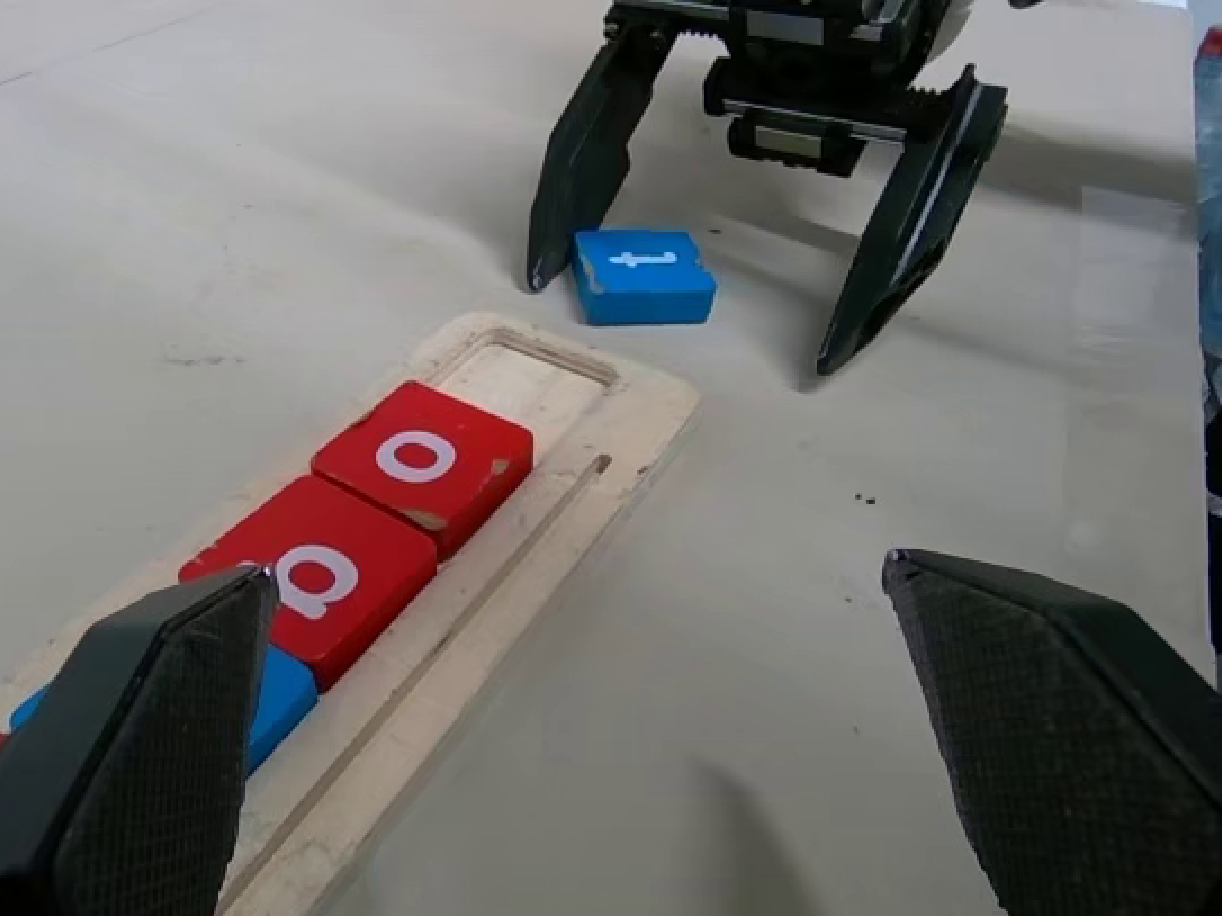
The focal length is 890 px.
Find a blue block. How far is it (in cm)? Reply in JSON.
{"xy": [638, 280], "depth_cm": 21.6}
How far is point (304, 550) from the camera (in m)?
0.152
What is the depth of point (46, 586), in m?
0.156
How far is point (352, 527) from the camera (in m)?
0.155
